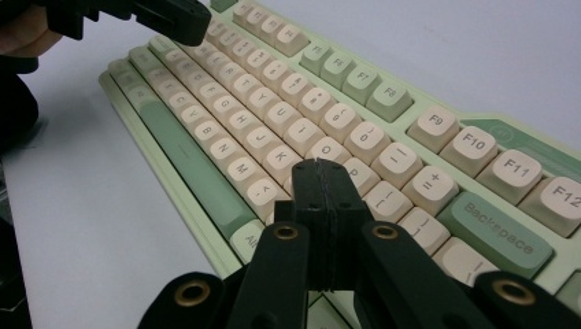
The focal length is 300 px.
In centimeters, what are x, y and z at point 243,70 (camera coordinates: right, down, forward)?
(-3.0, -6.3, 19.7)

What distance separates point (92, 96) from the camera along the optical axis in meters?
0.263

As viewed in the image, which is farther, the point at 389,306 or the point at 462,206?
the point at 462,206

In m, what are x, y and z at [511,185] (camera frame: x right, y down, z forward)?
(0.089, 0.008, 0.118)

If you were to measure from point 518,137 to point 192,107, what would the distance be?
6.94 inches

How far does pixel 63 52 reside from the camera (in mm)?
313

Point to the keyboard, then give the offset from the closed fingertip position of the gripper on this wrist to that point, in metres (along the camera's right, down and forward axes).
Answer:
(288, 103), offset (-0.009, -0.045, 0.066)

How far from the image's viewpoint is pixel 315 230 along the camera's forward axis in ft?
0.251

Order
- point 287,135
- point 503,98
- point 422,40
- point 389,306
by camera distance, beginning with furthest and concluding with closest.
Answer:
point 422,40 → point 503,98 → point 287,135 → point 389,306

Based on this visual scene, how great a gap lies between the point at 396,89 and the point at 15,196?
0.264 metres

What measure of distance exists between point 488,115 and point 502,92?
6.2 centimetres

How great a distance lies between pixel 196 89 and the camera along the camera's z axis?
0.198m

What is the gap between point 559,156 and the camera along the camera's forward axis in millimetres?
128

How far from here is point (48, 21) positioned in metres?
0.172

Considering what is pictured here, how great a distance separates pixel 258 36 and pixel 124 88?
10.6 centimetres

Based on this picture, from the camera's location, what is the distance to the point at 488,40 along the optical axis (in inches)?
8.57

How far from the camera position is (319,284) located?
0.078 meters

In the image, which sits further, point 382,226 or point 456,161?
point 456,161
